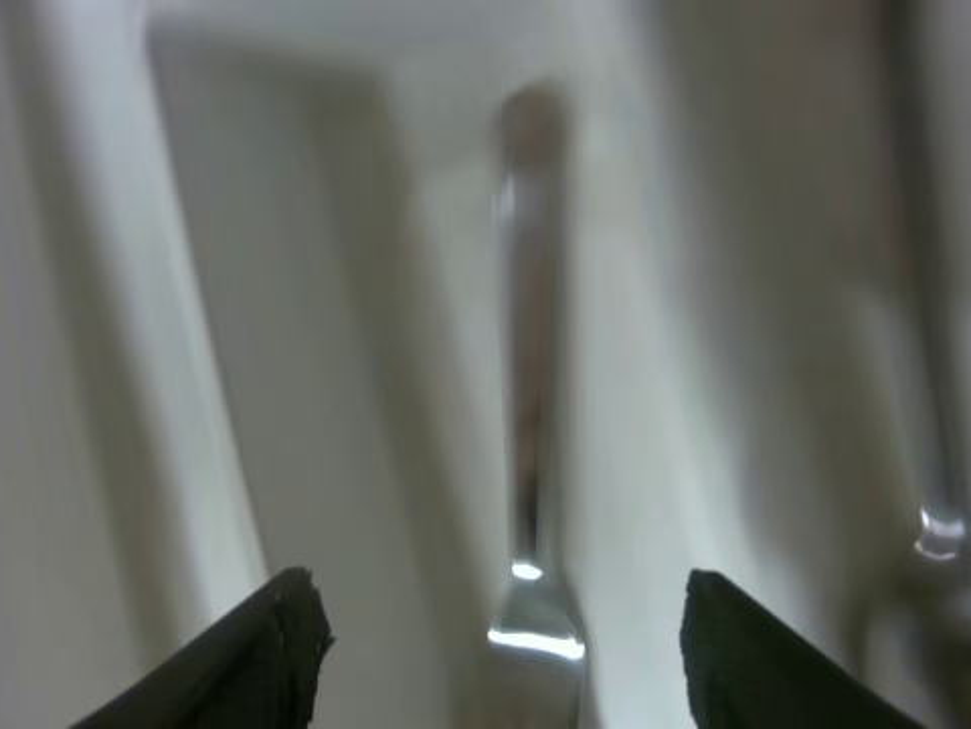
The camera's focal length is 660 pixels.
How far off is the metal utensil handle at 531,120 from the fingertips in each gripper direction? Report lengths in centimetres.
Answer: 0.8 cm to the right, 5.8 cm up and 10.5 cm forward to reach the metal utensil handle at 531,120.
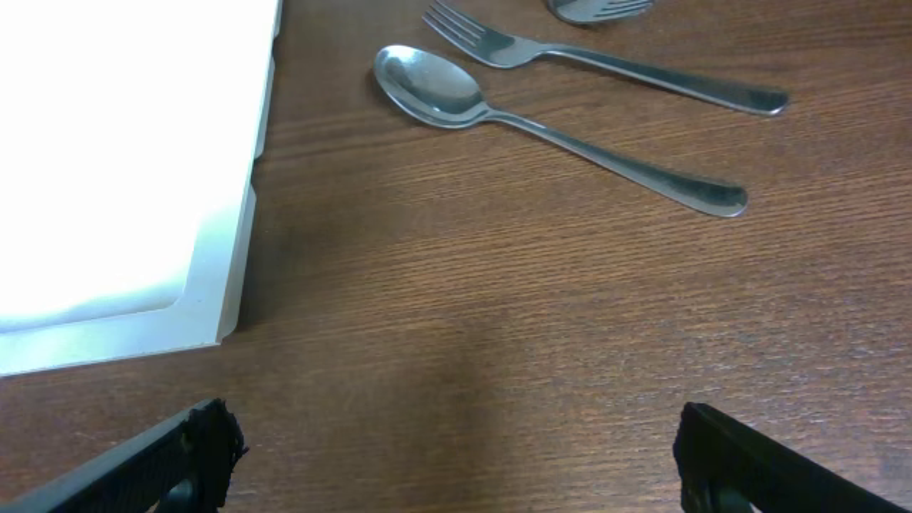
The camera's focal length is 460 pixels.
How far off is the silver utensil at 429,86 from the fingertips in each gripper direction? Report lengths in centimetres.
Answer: 1.4 cm to the left, 5.0 cm up and 20.2 cm forward to reach the silver utensil at 429,86.
